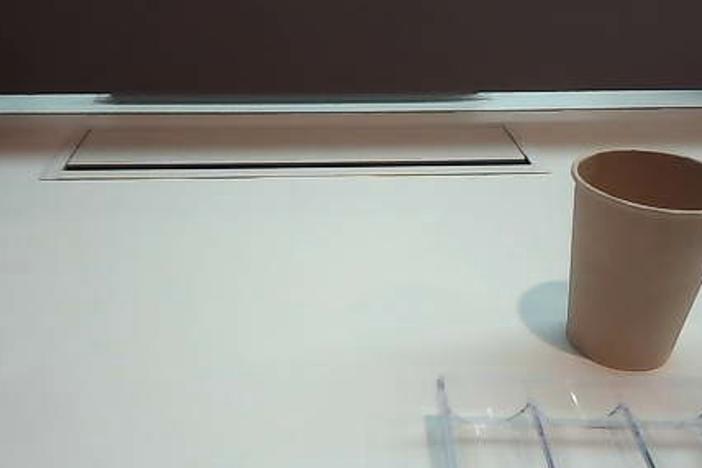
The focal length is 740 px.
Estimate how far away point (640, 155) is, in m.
0.384
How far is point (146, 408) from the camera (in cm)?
34.2
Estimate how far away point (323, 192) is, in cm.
55.2
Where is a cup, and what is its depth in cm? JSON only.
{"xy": [650, 211], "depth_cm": 32.4}
